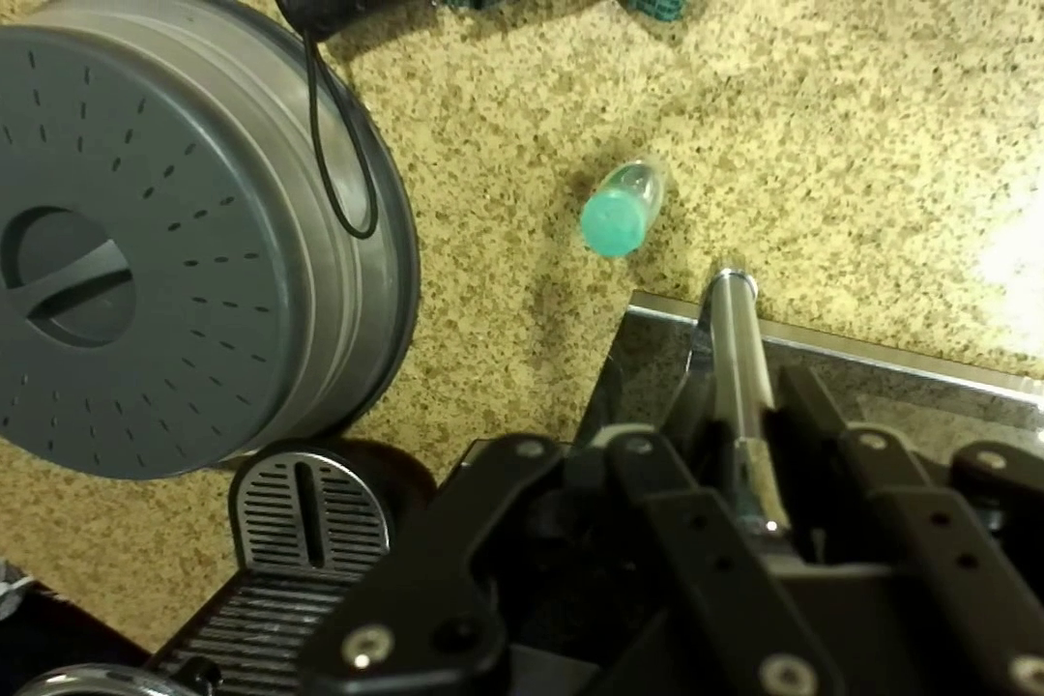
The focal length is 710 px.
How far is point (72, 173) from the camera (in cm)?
30.4
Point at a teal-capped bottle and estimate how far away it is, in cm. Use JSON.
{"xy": [627, 199], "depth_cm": 25.0}
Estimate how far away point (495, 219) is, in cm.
37.3
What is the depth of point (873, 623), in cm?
8.9
